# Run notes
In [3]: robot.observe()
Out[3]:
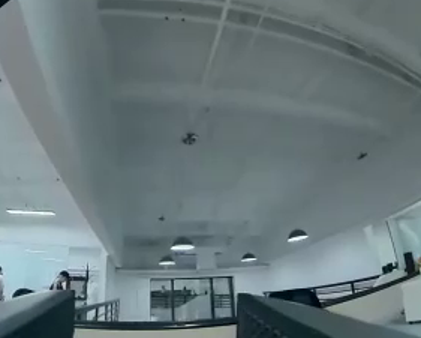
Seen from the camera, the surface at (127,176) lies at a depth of 428 cm.
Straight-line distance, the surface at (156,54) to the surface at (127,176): 258 cm.
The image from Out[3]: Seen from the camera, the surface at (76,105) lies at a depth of 151 cm.
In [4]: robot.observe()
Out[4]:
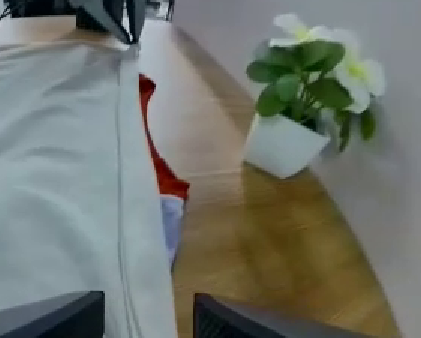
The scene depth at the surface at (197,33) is 52 cm.
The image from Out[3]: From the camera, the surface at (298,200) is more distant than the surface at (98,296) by 180 cm.
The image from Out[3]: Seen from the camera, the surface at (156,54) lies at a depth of 242 cm.
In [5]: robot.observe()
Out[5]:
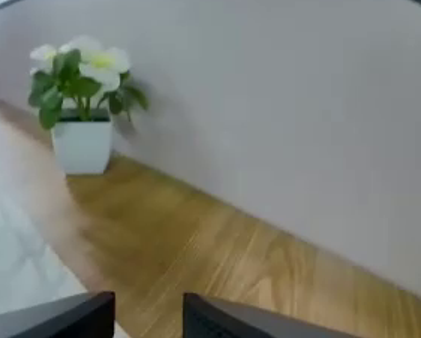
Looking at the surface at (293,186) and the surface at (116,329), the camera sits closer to the surface at (116,329).
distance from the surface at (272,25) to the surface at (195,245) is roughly 20 cm
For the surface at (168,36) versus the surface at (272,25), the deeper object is the surface at (168,36).
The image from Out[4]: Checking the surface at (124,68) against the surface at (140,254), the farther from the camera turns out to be the surface at (124,68).
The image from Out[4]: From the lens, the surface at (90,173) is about 16 cm away.
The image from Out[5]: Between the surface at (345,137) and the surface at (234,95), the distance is 11 cm.
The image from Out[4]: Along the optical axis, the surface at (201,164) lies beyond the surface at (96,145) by 4 cm.
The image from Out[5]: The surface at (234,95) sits 22 cm from the camera.
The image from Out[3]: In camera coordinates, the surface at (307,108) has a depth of 360 cm.
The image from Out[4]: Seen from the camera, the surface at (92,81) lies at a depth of 25 cm.
